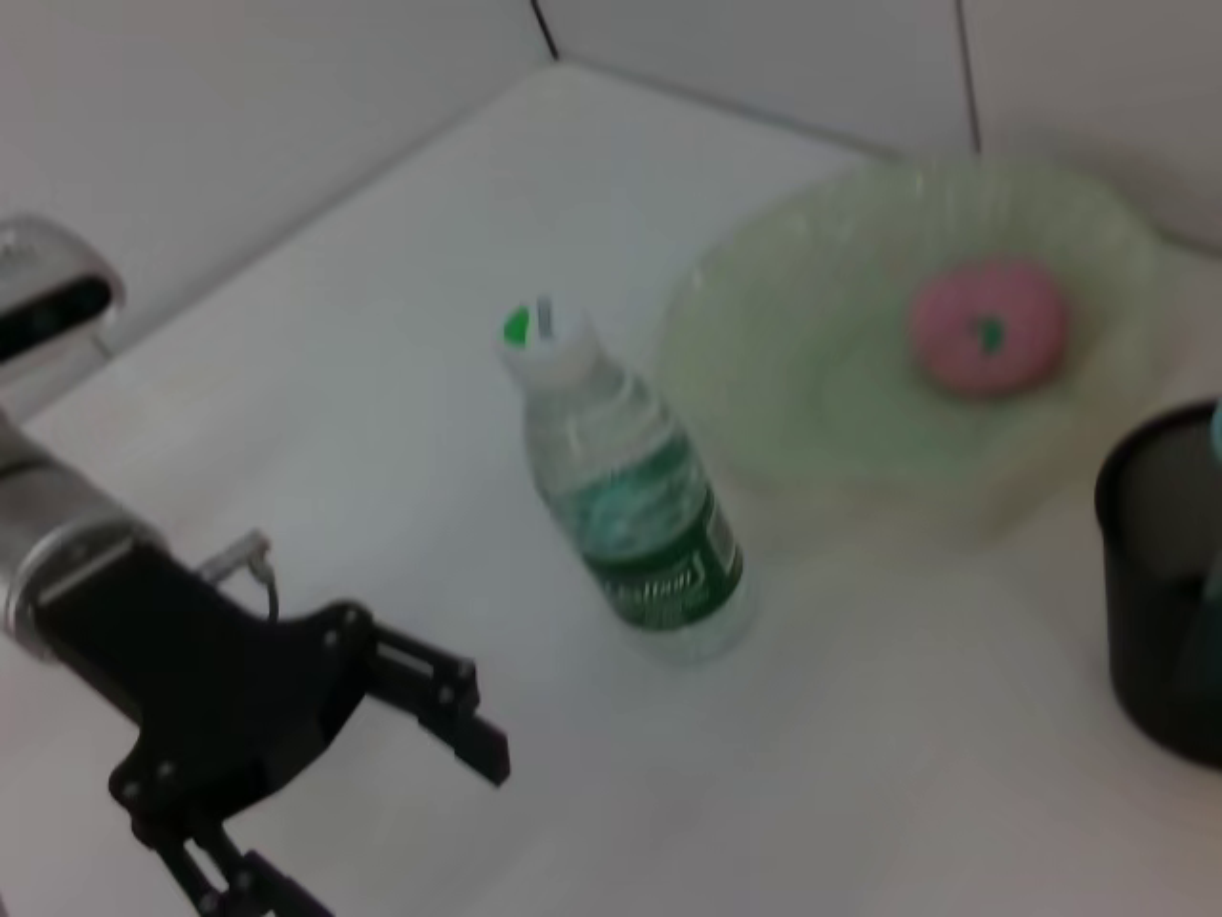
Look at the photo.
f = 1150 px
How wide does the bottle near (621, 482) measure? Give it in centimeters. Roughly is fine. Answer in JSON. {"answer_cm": 6}
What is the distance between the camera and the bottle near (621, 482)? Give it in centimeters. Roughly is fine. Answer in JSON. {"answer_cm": 40}
